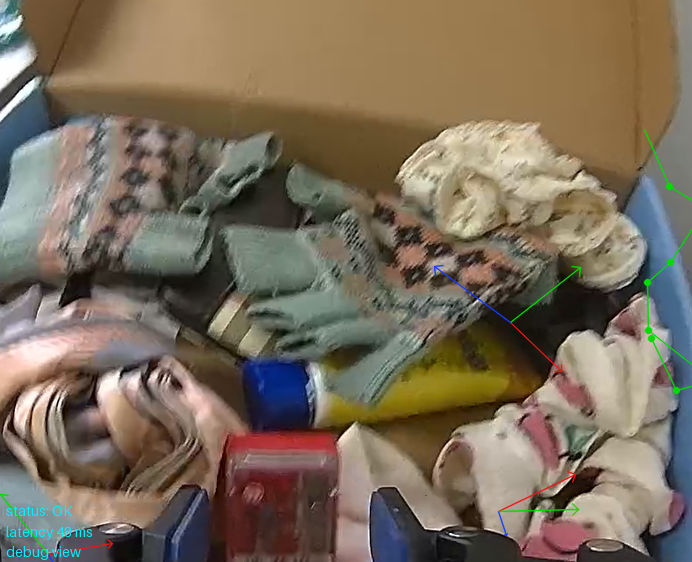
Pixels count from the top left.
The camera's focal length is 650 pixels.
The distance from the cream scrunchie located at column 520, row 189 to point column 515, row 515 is 12.5 cm.
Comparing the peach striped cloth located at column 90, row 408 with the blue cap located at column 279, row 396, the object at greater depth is the blue cap.
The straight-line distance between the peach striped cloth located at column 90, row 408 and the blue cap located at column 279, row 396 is 7.3 cm.
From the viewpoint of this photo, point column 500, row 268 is 24.2 cm away.
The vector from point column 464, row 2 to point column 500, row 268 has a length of 17.0 cm.
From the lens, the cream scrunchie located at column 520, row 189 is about 24.9 cm away.
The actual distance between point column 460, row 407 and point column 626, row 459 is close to 7.3 cm.
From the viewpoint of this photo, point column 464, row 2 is 32.9 cm away.
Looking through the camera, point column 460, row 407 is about 25.1 cm away.
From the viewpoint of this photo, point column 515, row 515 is 18.9 cm away.
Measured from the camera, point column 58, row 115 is 32.9 cm away.
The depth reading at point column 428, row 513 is 19.3 cm.
